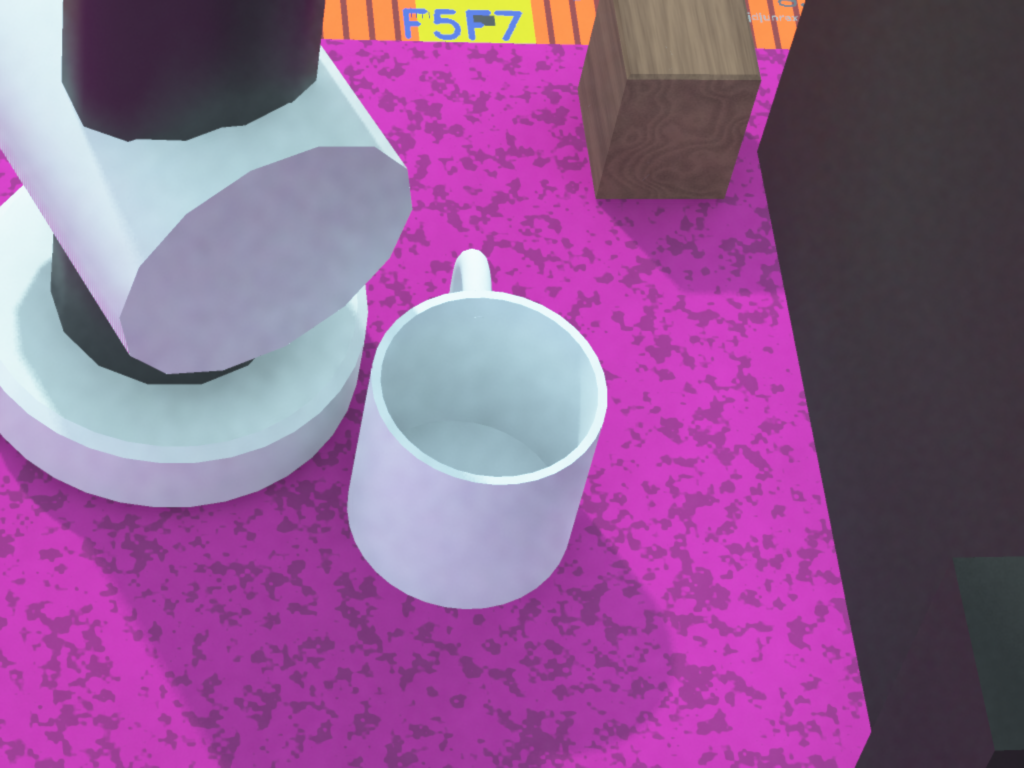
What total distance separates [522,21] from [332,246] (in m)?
1.264

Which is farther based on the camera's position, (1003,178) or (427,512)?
(427,512)

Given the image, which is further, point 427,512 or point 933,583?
point 427,512

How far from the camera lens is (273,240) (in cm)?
104.5

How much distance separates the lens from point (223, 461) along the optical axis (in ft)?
3.659

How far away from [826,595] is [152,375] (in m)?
0.247

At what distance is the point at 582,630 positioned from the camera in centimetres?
113.1

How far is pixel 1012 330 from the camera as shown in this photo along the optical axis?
2.827ft

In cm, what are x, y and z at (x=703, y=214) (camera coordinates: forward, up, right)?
(124.7, 6.4, 7.2)

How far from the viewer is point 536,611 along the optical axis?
1.133 m

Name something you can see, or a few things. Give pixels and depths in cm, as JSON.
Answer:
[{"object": "block", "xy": [667, 97], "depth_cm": 119.8}]

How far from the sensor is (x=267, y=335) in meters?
1.088

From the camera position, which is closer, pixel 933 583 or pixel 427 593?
pixel 933 583

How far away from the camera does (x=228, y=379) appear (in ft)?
3.702

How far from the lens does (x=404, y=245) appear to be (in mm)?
1218

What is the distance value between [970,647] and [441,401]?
14.80 inches

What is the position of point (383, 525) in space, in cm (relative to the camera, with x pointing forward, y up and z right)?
(111.1, -4.8, -4.3)

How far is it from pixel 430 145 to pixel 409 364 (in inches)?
5.75
